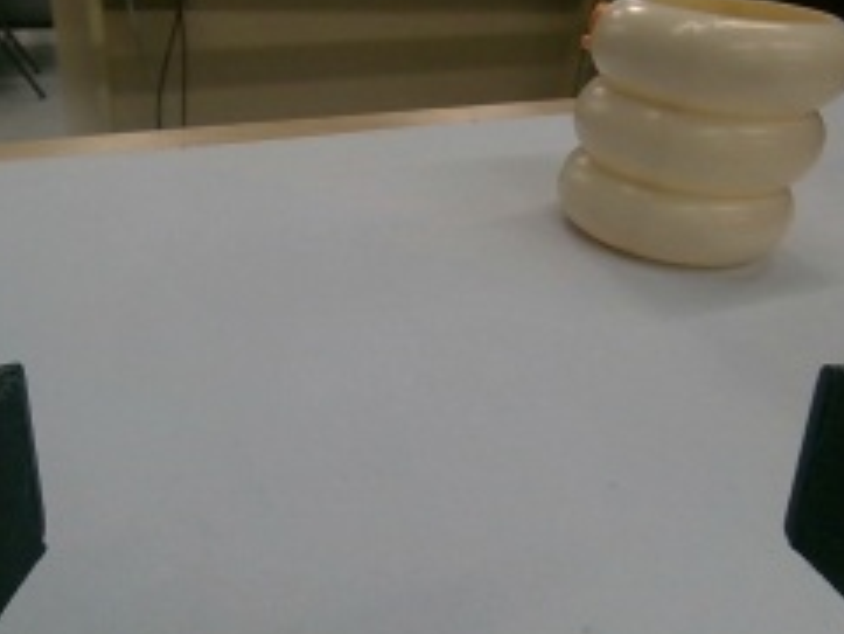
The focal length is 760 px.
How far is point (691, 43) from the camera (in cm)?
28.7
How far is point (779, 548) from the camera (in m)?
0.20
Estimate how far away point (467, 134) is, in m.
0.49
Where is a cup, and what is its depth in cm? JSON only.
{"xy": [712, 124], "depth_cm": 29.8}
